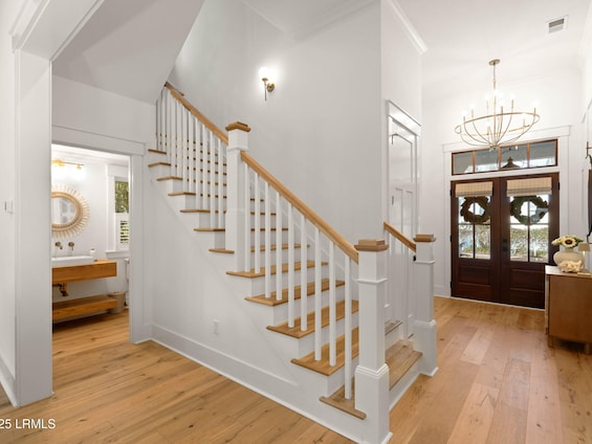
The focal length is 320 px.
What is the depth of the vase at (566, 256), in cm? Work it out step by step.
Edges: (553, 258), (583, 255)
Physical size ~ 34.4 cm
Size in the image = sqrt((583 - 553)**2 + (258 - 255)**2) = 30 px
Depth = focal length * physical size / size in the image = 320 * 34.4 / 30 = 366.9 cm
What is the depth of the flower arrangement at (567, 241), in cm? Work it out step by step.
Edges: (552, 240), (582, 242)
Physical size ~ 34.4 cm
Size in the image = sqrt((582 - 552)**2 + (242 - 240)**2) = 30 px
Depth = focal length * physical size / size in the image = 320 * 34.4 / 30 = 366.9 cm
